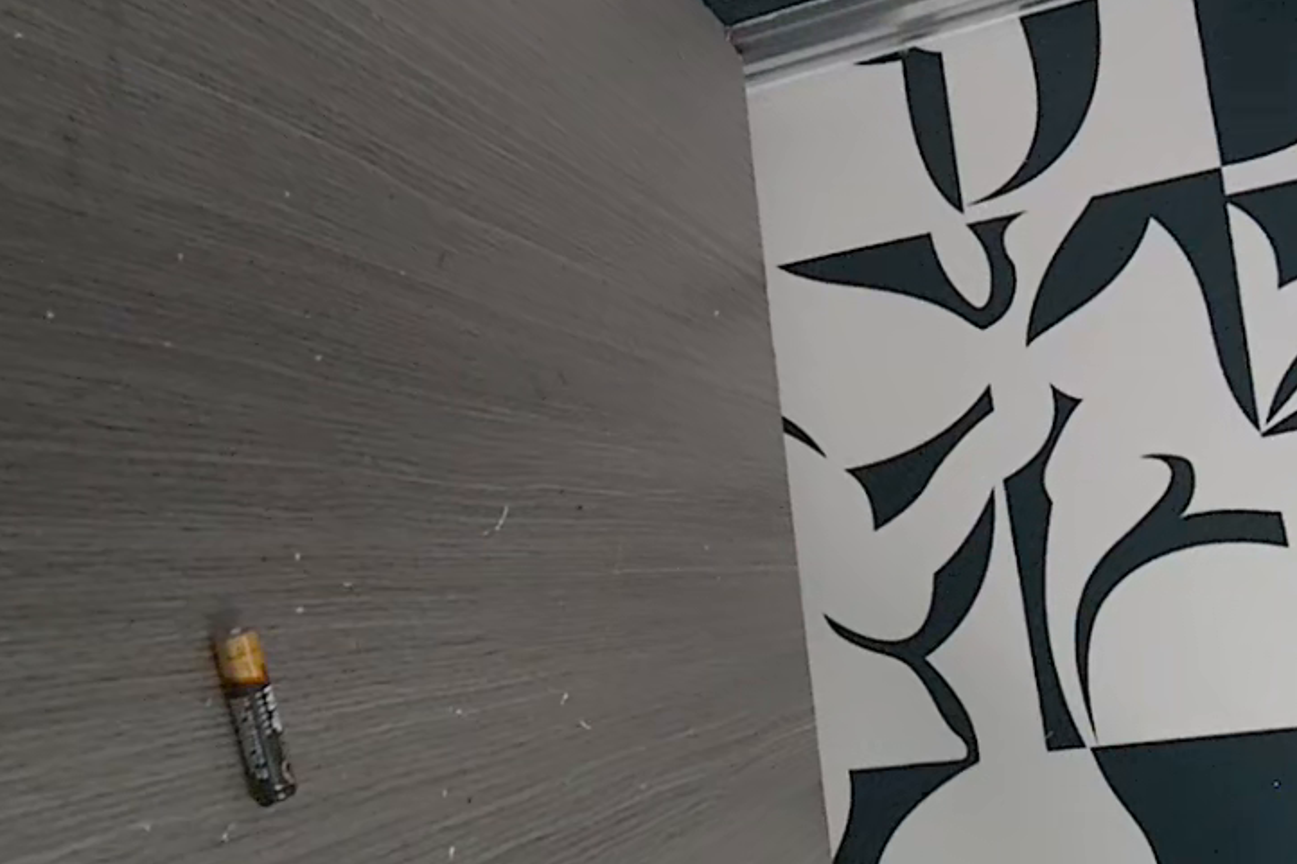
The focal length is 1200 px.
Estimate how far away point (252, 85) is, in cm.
35.8
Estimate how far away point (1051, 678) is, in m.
0.764
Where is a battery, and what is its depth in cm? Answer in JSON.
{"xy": [238, 652], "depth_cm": 30.9}
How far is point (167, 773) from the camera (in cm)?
29.1
